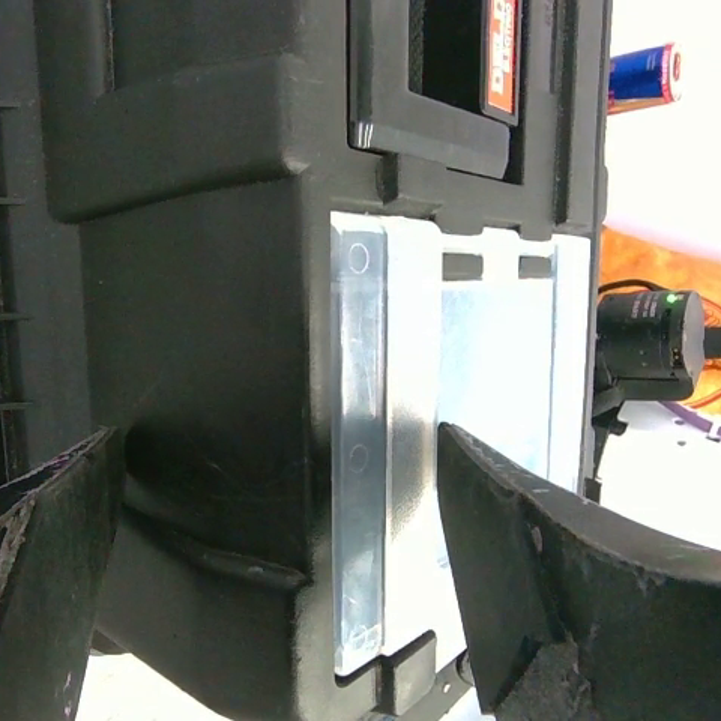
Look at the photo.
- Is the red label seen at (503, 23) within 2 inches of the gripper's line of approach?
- no
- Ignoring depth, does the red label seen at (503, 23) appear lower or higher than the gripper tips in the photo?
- higher
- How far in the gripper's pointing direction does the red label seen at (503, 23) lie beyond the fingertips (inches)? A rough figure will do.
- 4 inches
